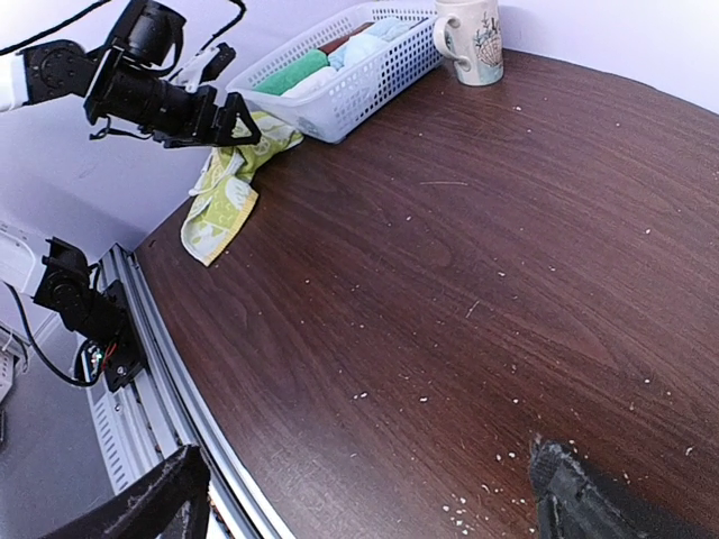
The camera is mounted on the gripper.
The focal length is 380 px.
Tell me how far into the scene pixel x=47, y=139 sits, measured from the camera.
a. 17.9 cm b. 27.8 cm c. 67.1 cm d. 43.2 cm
d. 43.2 cm

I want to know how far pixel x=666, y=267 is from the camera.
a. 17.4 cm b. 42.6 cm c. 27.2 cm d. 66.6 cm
c. 27.2 cm

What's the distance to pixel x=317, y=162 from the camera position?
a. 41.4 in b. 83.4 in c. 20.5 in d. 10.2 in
c. 20.5 in

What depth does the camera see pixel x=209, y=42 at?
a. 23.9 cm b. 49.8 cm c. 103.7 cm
b. 49.8 cm

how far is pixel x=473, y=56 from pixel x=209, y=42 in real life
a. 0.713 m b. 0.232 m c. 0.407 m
c. 0.407 m

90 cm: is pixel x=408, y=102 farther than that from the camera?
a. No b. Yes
a. No

